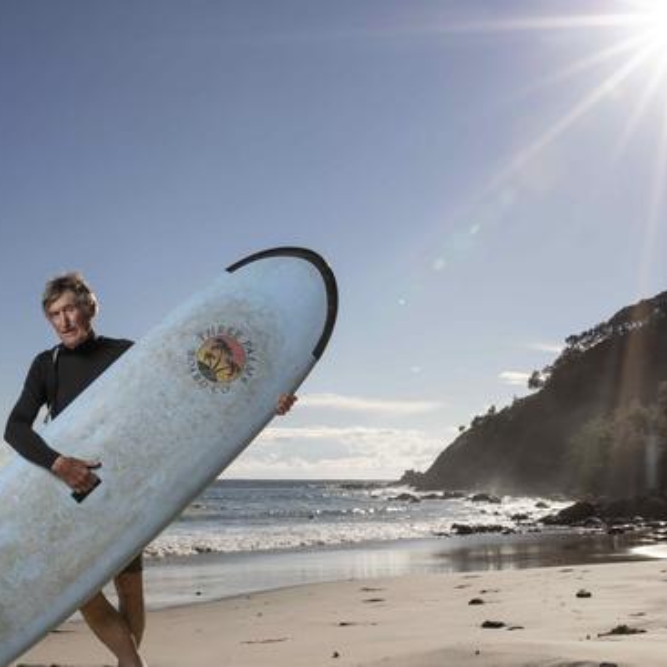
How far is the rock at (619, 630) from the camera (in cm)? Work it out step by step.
Edges: (599, 634), (646, 632)
Physical size: about 27.9 cm
Size in the image = sqrt((646 - 599)^2 + (634 - 632)^2) = 47 px
Focal length: about 840 px
Depth = focal length * physical size / size in the image = 840 * 27.9 / 47 = 498.6 cm
